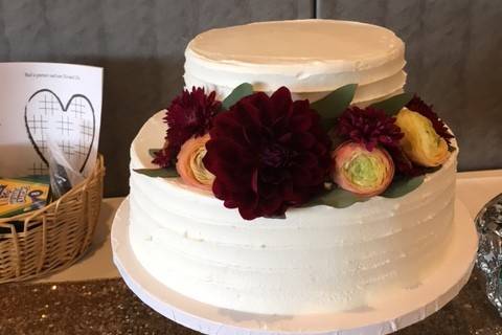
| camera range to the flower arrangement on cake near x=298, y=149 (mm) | 822 |
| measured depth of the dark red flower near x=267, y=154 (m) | 0.815 |
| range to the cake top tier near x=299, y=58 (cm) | 88.5 |
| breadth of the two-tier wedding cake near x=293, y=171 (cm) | 25.1 |
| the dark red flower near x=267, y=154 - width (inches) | 3.5 |
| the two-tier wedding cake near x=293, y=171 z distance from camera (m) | 0.822 |
